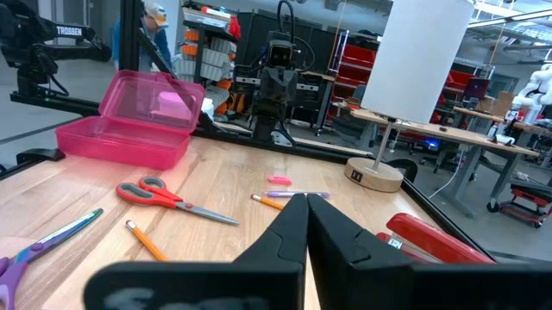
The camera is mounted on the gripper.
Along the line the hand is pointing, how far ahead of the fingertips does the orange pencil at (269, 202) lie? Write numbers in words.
three hundred twenty-four millimetres
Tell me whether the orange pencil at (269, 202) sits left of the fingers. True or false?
true
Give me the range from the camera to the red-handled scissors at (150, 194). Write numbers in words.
four hundred sixteen millimetres
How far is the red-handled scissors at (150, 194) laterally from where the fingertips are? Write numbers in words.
left: two hundred millimetres
